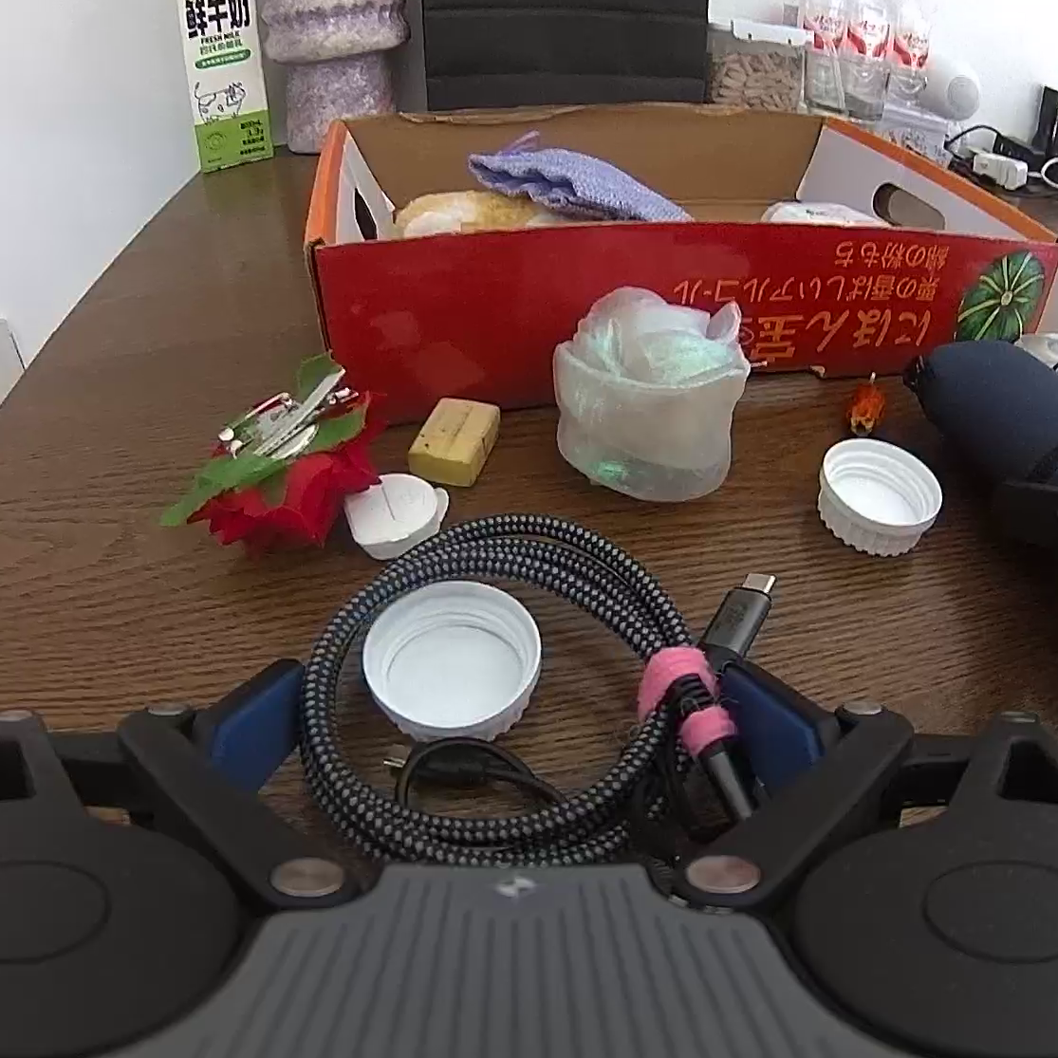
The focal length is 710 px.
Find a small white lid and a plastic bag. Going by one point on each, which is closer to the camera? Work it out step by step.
Small white lid: at (453, 655), depth: about 16.3 cm
Plastic bag: at (647, 376), depth: about 18.8 cm
Compare the depths: 16.3 < 18.8
Closer: small white lid
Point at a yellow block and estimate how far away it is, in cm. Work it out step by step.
Pixel: (457, 436)
Opposite edges: (424, 424), (487, 456)
Apparent size = sqrt((487 - 424)^2 + (456 - 424)^2) = 71 px
True size: about 2.4 cm
Distance from the camera = focal length * true size / apparent size = 710 * 2.4 / 71 = 24.0 cm
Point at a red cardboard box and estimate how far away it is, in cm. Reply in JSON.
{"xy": [468, 316], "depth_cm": 22.4}
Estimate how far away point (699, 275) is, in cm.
22.8
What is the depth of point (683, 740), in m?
0.13
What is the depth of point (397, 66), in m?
0.58
